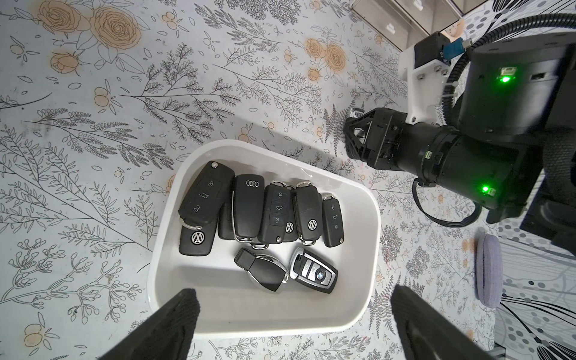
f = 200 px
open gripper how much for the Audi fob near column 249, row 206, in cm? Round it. about 3 cm
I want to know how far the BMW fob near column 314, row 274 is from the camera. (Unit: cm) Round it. about 28 cm
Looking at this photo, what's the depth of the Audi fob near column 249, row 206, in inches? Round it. about 9 in
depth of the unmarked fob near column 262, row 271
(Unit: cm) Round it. about 25 cm
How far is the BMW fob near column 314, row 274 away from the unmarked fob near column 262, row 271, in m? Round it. about 0.08 m
